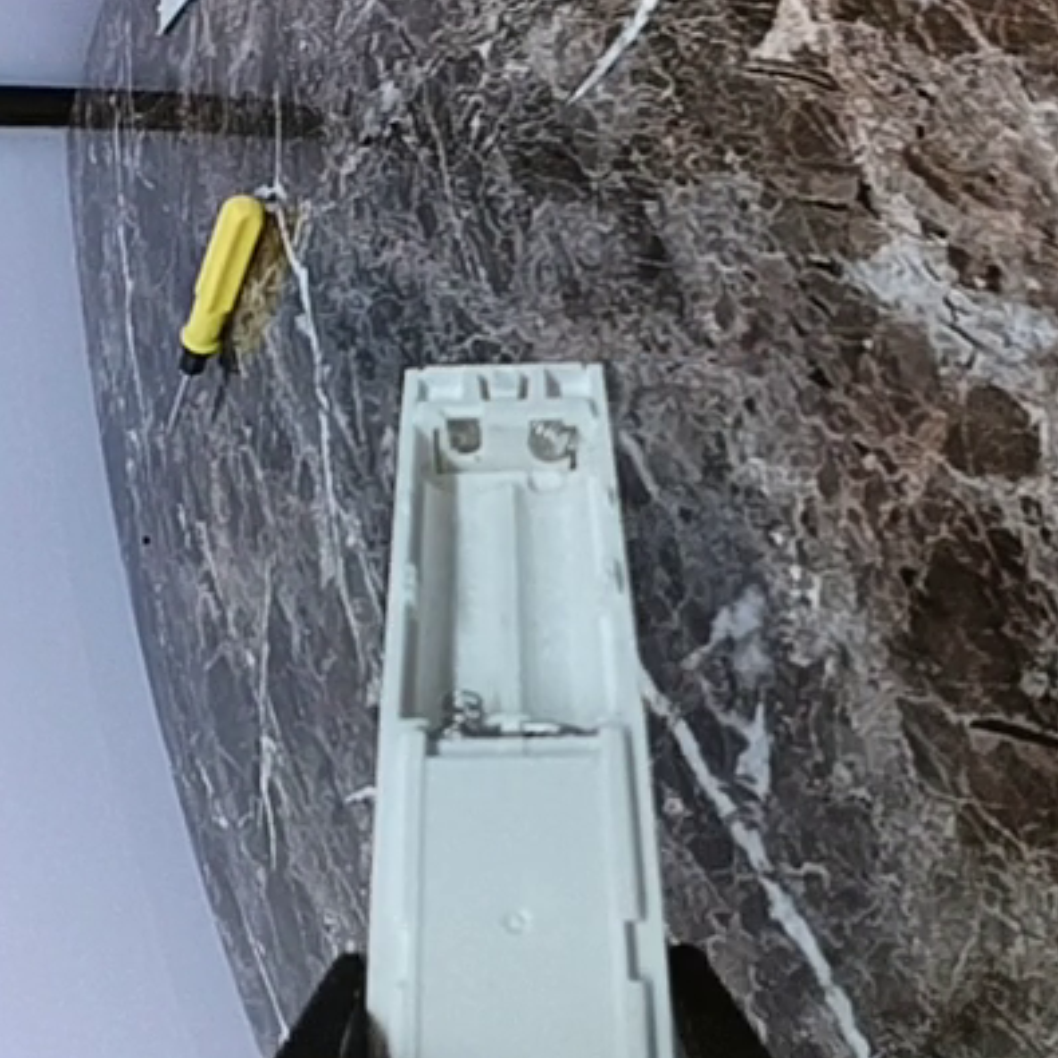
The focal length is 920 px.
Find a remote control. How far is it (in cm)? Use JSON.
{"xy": [518, 740], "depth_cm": 9.4}
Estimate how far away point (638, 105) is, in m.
0.186
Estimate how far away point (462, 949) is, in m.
0.080
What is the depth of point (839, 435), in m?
0.157
